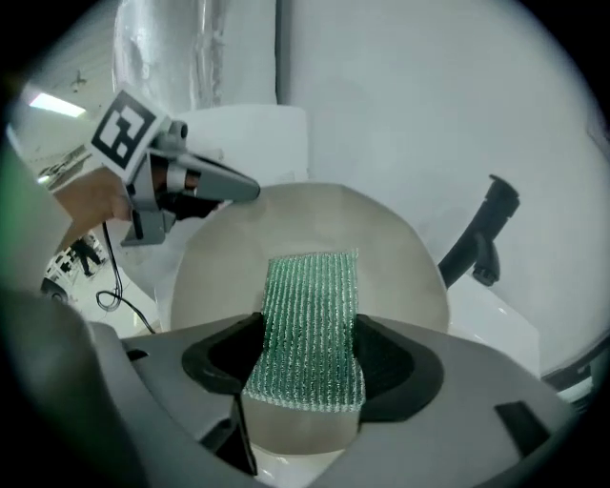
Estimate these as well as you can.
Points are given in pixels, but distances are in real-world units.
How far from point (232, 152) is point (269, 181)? 10.8cm
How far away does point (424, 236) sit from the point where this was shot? 25.0cm
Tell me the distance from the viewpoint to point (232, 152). 22.8cm
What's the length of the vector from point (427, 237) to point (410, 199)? 8.7cm
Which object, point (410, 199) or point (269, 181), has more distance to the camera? Point (269, 181)
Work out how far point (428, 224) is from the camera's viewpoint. 23.4cm
